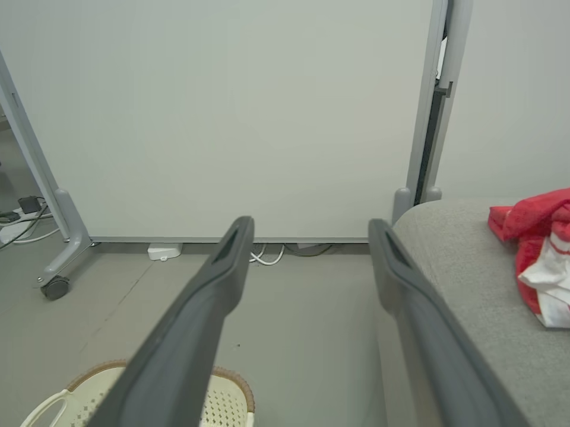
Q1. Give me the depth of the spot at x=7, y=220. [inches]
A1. 47.0

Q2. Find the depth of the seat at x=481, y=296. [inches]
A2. 10.7

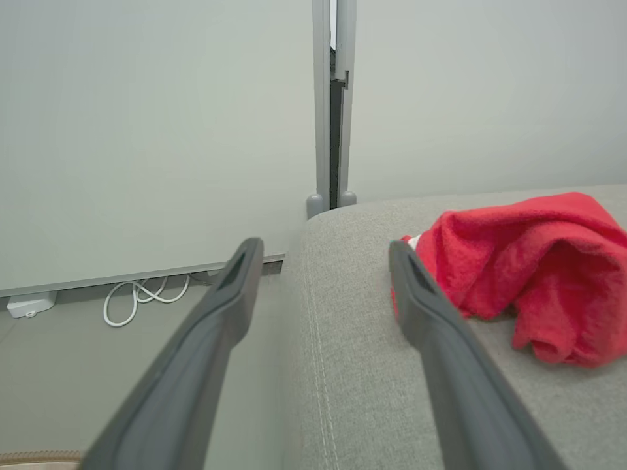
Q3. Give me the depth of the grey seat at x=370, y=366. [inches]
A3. 9.6

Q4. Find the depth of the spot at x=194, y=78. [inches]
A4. 22.4

